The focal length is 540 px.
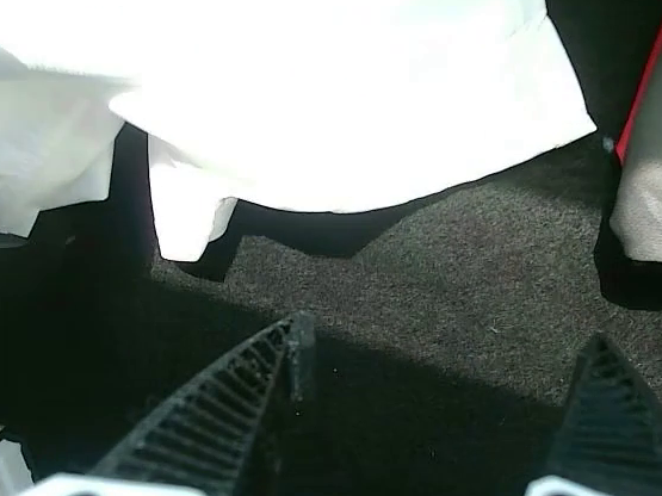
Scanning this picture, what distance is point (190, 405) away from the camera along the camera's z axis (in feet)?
0.326

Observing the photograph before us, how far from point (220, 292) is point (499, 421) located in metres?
0.157

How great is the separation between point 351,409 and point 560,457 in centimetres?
20.5

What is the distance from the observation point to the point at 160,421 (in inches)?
3.74

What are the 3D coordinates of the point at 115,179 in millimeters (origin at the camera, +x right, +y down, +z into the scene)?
(-109, -35, 273)

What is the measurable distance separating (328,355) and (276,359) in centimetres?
16.5

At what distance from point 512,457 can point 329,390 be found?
0.327 feet

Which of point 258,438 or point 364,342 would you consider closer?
point 258,438

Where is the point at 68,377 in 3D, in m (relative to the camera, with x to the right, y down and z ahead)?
(-0.141, 0.070, 0.293)

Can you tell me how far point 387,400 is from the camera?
0.923 feet

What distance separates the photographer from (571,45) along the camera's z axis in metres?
0.247

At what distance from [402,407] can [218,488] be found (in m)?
0.211

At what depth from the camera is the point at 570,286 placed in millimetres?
265

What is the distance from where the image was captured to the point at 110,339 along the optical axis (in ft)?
0.943

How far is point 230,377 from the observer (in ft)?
0.357

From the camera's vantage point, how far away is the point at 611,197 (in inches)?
10.10

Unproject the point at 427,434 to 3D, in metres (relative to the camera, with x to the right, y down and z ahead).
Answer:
(0.050, 0.097, 0.282)

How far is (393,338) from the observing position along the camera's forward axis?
276 mm

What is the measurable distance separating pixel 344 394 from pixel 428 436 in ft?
0.161

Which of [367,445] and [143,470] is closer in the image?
[143,470]

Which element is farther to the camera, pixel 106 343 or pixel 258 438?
pixel 106 343
